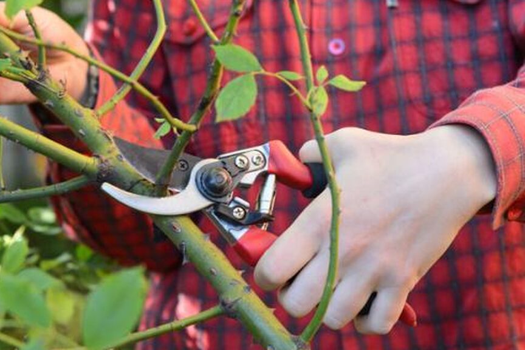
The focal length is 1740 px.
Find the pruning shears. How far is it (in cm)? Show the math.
Pixel: (221, 189)
Endpoints: (121, 154), (413, 311)
Apparent size = sqrt((413 - 121)**2 + (311 - 154)**2) = 332 px
Actual size ~ 20.0 cm
Depth = focal length * actual size / apparent size = 1740 * 20.0 / 332 = 104.8 cm
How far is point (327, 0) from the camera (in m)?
1.382
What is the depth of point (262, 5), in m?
1.395
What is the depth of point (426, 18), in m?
1.336
